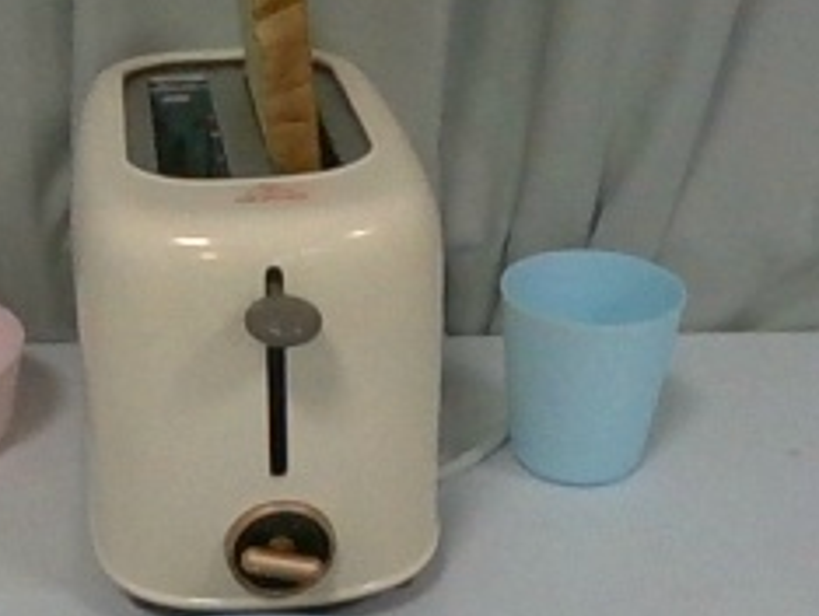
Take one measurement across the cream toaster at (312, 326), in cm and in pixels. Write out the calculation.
Real size ~ 12.2 cm
Edge pixels: (83, 336), (439, 322)
Apparent size = sqrt((439 - 83)**2 + (336 - 322)**2) = 356 px
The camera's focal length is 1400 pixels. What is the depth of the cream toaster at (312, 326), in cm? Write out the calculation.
Distance = focal length * real size / apparent size = 1400 * 12.2 / 356 = 48.0 cm
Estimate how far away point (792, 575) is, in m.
0.544
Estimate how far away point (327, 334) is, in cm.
45.9
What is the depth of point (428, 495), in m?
0.516
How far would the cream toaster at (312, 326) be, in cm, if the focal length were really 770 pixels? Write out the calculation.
Distance = focal length * real size / apparent size = 770 * 12.2 / 356 = 26.4 cm
